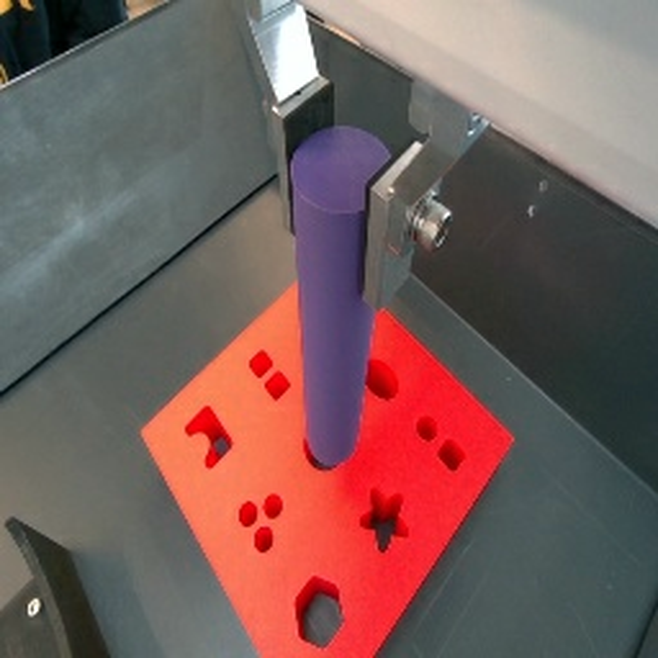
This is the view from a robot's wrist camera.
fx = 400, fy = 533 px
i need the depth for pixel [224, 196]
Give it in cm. The camera is 53 centimeters from pixel [224, 196].
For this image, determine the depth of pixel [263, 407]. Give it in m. 0.35 meters or so.
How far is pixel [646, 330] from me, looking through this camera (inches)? It's about 12 inches away.
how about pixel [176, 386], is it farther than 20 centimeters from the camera yes
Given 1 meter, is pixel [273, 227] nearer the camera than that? yes
